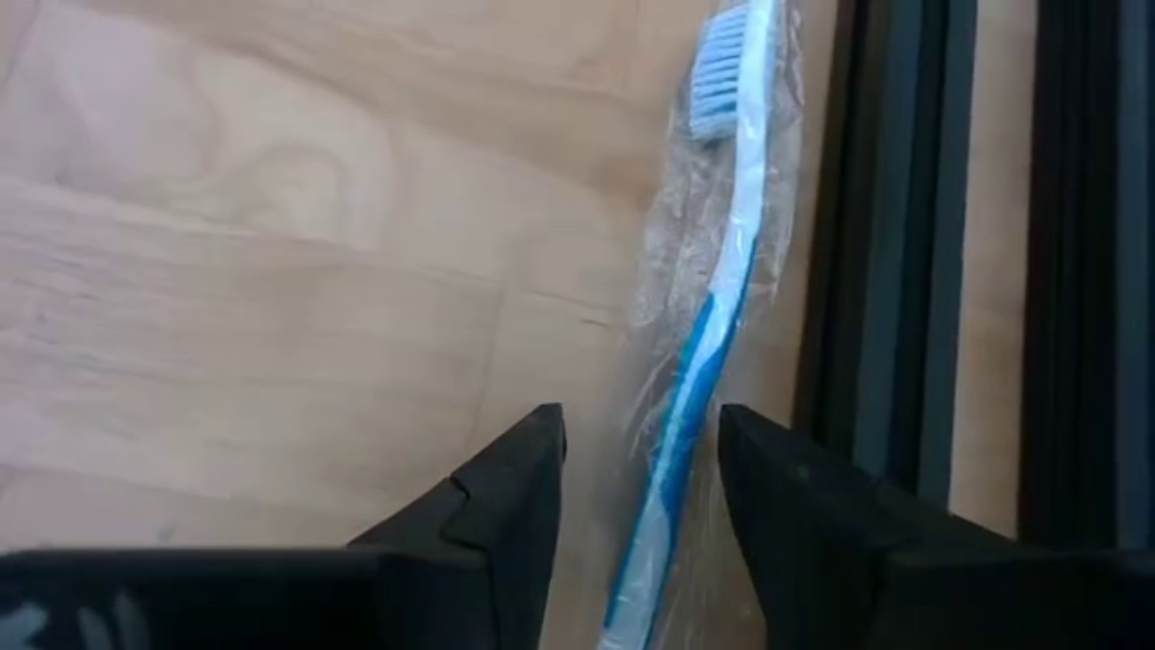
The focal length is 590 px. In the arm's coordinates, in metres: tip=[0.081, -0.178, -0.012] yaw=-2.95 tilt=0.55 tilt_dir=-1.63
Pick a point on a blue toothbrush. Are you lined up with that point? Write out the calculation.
Blue toothbrush: pixel (710, 343)
Going straight down, the gripper lands at: (636, 427)
Error right in the image: about 0.009 m
Error up in the image: about 0.014 m
Image right, in the arm's axes = (cos(yaw), sin(yaw)) = (cos(-2.95), sin(-2.95)) = (-0.982, -0.190)
Image up, in the arm's axes = (-sin(yaw), cos(yaw)) = (0.190, -0.982)
Move = error right * image right + error up * image up = 0.009 * (-0.982, -0.190) + 0.014 * (0.190, -0.982) = (-0.006, -0.015) m
Goal = tip + move = (0.081, -0.178) + (-0.006, -0.015) = (0.075, -0.193) m
Distance to move = sqrt((-0.006)^2 + (-0.015)^2) = 0.016 m
Lined up (within 0.02 m)? 0.016 < 0.02, so yes
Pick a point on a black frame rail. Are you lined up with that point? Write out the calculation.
Black frame rail: pixel (896, 253)
Going straight down, the gripper lands at: (636, 427)
Error right in the image: about 0.042 m
Error up in the image: about 0.029 m
Image right, in the arm's axes = (cos(yaw), sin(yaw)) = (cos(-2.95), sin(-2.95)) = (-0.982, -0.190)
Image up, in the arm's axes = (-sin(yaw), cos(yaw)) = (0.190, -0.982)
Move = error right * image right + error up * image up = 0.042 * (-0.982, -0.190) + 0.029 * (0.190, -0.982) = (-0.036, -0.036) m
Goal = tip + move = (0.081, -0.178) + (-0.036, -0.036) = (0.045, -0.214) m
Distance to move = sqrt((-0.036)^2 + (-0.036)^2) = 0.051 m
Lined up (within 0.02 m)? 0.051 >= 0.02, so no
